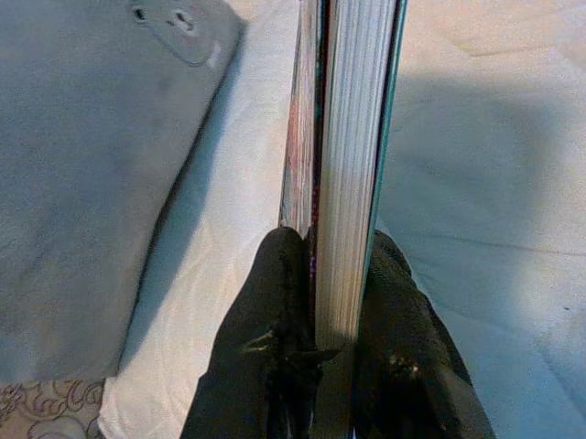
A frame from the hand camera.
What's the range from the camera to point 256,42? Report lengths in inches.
13.7 inches

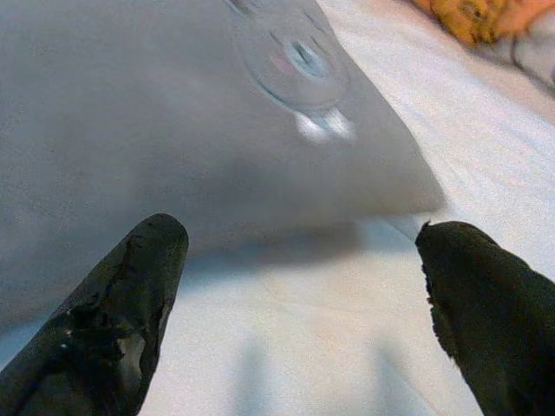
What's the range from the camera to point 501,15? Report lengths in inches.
16.3 inches

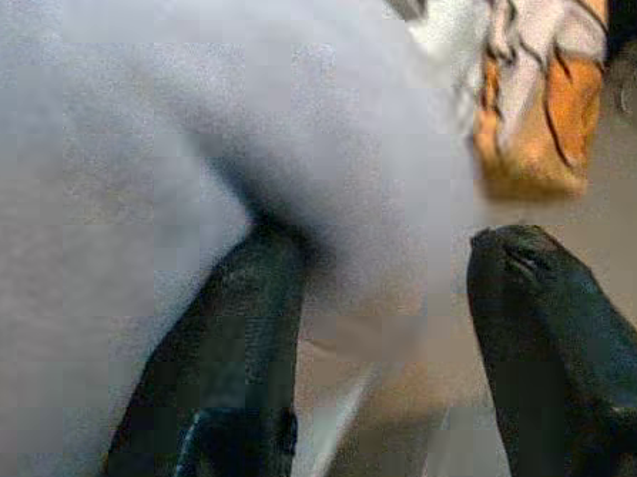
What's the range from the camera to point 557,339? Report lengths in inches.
2.7 inches

